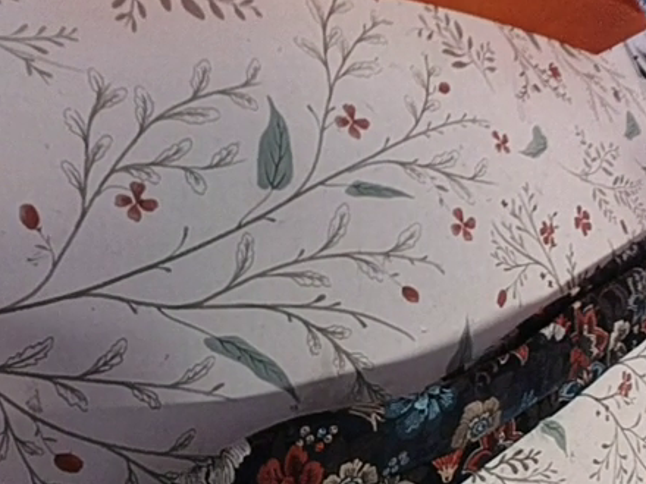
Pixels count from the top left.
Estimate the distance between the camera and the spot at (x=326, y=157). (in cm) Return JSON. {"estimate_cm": 17.9}
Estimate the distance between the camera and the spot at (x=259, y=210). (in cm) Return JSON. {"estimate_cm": 16.3}
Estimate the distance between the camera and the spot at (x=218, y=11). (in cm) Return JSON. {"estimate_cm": 17.3}
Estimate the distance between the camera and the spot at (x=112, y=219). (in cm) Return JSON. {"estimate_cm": 14.1}
